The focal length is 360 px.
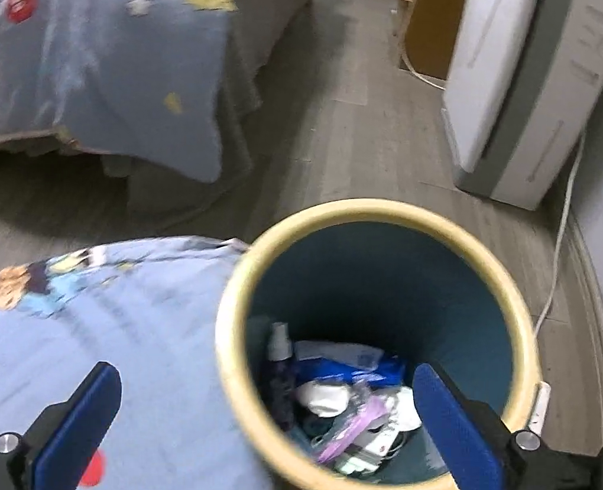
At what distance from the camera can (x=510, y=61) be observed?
532 millimetres

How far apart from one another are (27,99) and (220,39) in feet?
1.16

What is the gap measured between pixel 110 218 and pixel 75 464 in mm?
677

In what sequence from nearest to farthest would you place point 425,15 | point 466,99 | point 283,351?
point 283,351 → point 466,99 → point 425,15

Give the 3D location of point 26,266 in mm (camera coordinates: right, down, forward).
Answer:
(-278, 18, 293)

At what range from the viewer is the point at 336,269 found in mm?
365

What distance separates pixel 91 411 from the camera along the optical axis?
0.08 m

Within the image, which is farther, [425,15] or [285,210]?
[425,15]

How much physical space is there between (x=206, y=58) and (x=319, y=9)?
169.1 cm

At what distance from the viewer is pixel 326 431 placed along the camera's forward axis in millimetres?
379

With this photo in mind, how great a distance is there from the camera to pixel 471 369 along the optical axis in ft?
1.06

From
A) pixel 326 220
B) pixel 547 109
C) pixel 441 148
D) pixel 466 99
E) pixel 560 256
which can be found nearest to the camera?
pixel 326 220

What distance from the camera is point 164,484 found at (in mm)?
195

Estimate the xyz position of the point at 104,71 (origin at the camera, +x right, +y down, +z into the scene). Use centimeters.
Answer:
(-25.3, -23.6, 39.1)

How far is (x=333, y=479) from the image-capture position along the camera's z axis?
0.19 metres

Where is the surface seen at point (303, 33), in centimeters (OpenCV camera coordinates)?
(2.8, -89.7, 136.1)

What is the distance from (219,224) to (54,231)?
1.152ft

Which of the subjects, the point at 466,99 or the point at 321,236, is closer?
the point at 321,236

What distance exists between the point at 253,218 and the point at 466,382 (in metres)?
0.47

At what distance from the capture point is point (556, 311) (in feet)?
1.94

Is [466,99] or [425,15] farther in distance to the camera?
[425,15]

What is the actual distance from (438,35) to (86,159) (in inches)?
46.39

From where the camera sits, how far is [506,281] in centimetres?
29.2
